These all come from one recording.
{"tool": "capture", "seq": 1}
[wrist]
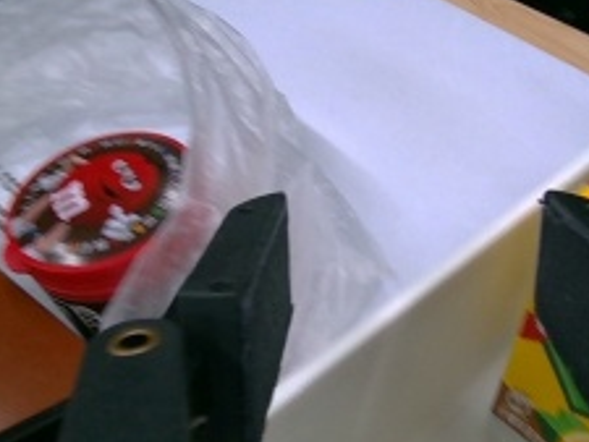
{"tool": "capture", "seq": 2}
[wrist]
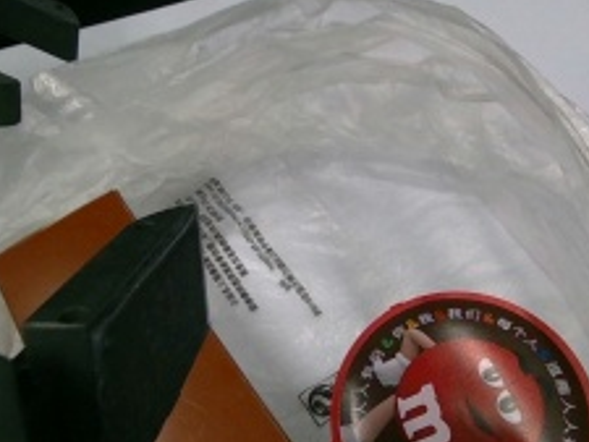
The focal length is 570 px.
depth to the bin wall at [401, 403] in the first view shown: 6.9 inches.
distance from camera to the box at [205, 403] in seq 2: 6.4 inches.
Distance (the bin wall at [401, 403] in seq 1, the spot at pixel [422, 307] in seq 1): 1.7 inches.
